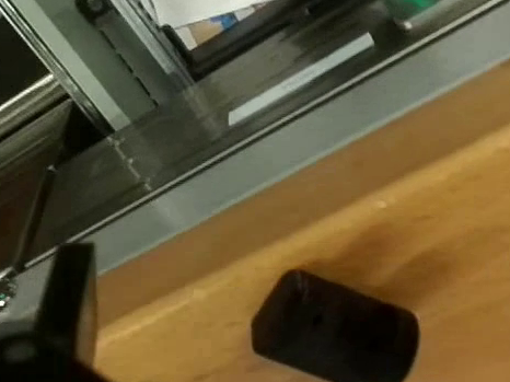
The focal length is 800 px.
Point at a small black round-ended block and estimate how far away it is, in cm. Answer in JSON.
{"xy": [334, 332], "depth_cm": 23.3}
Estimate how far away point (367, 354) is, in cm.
22.9
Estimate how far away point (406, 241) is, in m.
0.241
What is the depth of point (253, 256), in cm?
25.1
